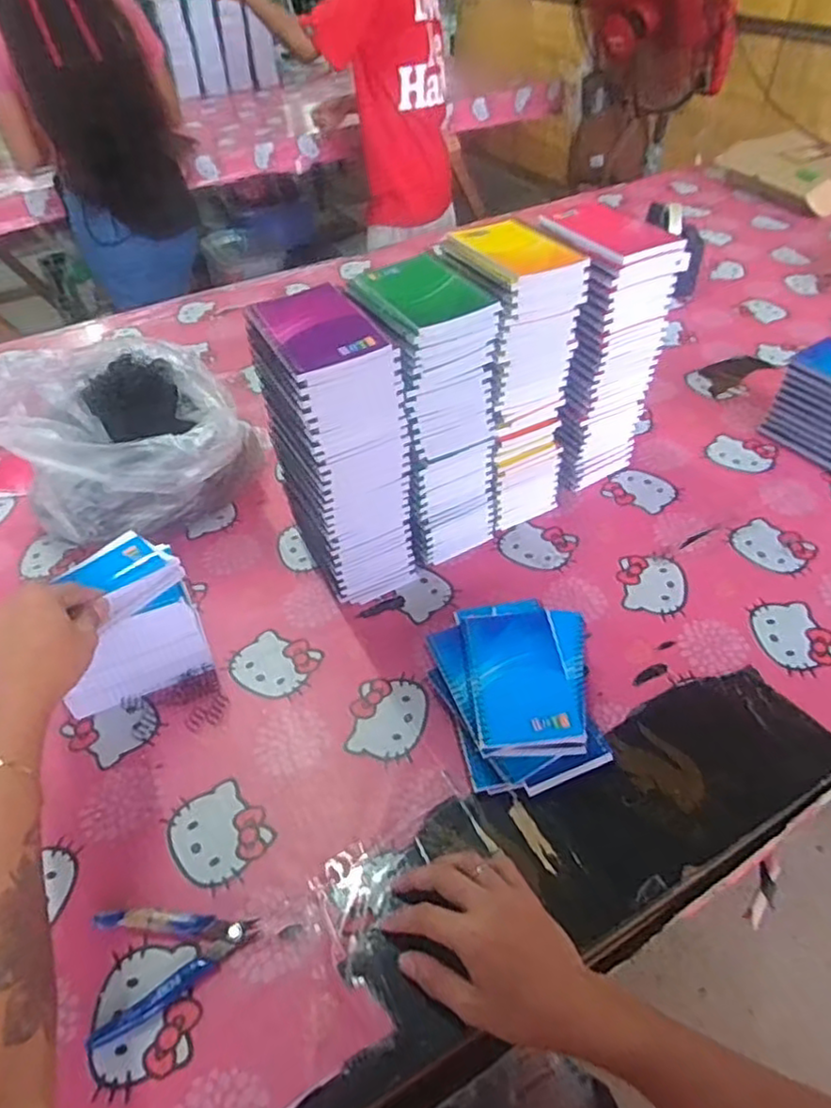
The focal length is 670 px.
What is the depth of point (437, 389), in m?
0.64
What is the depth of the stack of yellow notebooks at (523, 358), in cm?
74.9
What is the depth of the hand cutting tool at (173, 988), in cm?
47.5
